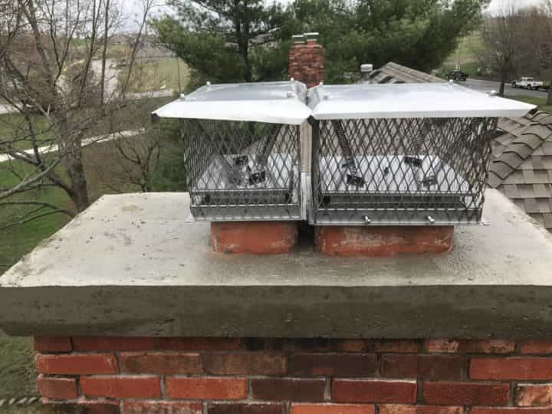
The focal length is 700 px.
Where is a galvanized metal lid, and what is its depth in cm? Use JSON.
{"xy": [409, 102], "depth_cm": 175.3}
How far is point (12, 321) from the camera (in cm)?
175.5
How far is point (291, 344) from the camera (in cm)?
179.5
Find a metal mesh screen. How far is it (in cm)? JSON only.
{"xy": [399, 170], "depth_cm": 183.6}
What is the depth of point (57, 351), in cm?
181.6
